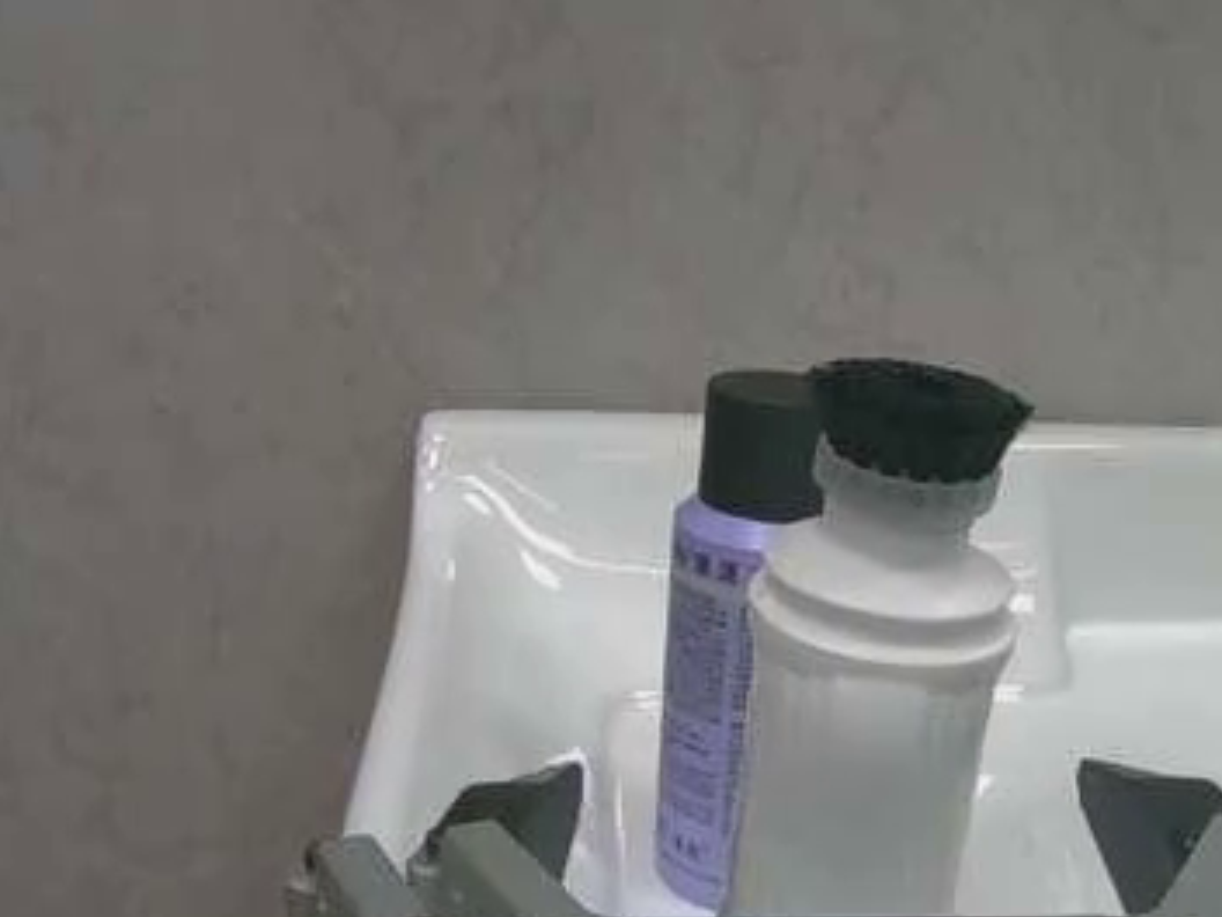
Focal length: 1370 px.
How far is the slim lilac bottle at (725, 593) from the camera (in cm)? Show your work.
Actual span ~ 11.7 cm
Edges: (658, 871), (780, 372)
Span in pixels = sqrt((780 - 658)**2 + (871 - 372)**2) = 514 px
Distance = focal length * actual span / span in pixels = 1370 * 11.7 / 514 = 31.2 cm
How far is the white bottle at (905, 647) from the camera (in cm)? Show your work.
Actual span ~ 3.6 cm
Edges: (750, 632), (1009, 658)
Span in pixels = sqrt((1009 - 750)**2 + (658 - 632)**2) = 260 px
Distance = focal length * actual span / span in pixels = 1370 * 3.6 / 260 = 19.0 cm
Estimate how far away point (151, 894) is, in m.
0.475
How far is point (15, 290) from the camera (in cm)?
40.6
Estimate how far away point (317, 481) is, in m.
0.440
